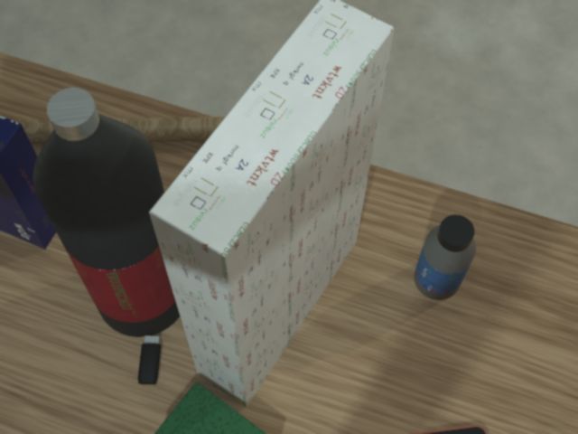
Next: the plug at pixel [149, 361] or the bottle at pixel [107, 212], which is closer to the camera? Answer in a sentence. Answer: The nearer one is the bottle.
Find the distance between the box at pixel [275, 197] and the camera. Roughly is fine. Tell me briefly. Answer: Close to 51 centimetres.
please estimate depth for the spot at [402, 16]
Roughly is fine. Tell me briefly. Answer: About 181 centimetres from the camera.
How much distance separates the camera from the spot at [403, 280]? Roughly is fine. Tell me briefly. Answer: Roughly 82 centimetres from the viewpoint.
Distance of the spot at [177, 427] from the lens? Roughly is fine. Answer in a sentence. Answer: It's roughly 72 centimetres from the lens.
